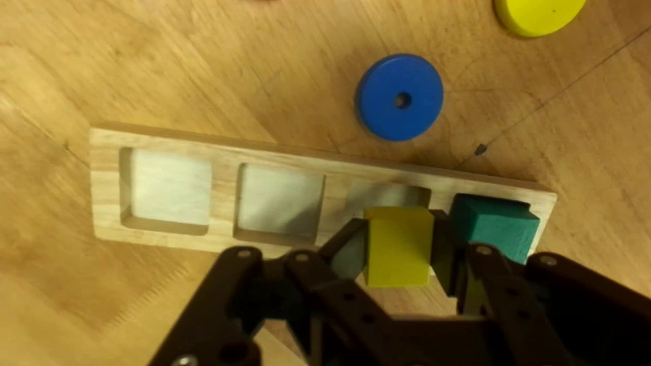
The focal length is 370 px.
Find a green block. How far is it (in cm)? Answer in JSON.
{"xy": [494, 221], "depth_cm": 16.9}
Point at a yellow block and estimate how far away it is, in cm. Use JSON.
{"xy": [401, 225], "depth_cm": 15.1}
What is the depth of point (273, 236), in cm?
18.5
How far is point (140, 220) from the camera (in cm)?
17.7
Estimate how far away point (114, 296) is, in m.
0.197
